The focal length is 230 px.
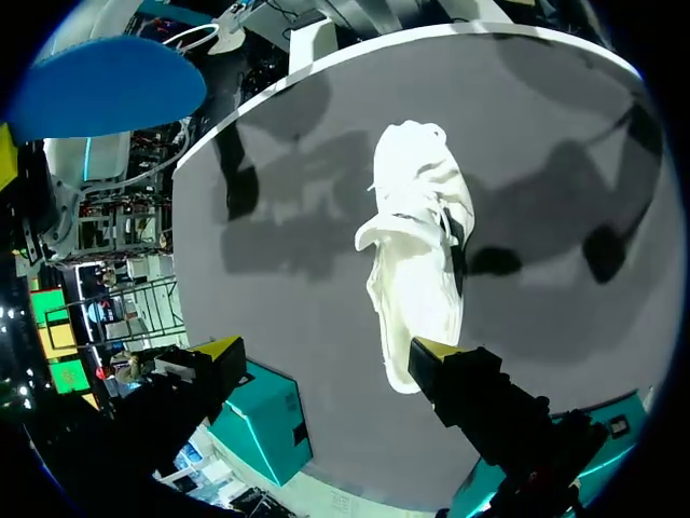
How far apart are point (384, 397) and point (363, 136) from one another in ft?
1.339

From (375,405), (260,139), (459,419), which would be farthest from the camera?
(260,139)

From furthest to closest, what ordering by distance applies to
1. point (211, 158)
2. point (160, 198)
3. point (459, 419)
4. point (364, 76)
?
point (160, 198) → point (211, 158) → point (364, 76) → point (459, 419)

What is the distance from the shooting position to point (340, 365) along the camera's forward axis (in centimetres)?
35.9

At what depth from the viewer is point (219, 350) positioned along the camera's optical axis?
8.5 cm

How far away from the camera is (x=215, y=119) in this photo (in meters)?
1.761

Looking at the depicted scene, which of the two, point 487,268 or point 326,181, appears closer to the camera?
point 487,268

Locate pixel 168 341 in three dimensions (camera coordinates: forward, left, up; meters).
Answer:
(3.013, 2.971, -1.460)

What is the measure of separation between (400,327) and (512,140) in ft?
0.868

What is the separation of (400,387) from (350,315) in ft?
0.553

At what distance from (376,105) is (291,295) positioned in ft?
1.128

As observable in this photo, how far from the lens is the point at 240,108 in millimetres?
451

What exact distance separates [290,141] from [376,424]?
0.538 m

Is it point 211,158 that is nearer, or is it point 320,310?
point 320,310

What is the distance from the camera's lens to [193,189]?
588 millimetres

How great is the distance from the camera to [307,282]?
0.373 m

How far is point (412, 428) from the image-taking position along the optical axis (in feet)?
0.977

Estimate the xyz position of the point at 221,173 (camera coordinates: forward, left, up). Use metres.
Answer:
(0.491, 0.290, 0.213)

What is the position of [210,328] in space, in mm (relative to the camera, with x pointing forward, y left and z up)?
(599, 388, -214)

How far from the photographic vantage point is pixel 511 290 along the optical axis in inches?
8.52

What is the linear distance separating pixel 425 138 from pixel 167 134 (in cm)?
281.4

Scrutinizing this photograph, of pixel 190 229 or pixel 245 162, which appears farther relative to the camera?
pixel 190 229

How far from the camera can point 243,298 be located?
1.569 feet
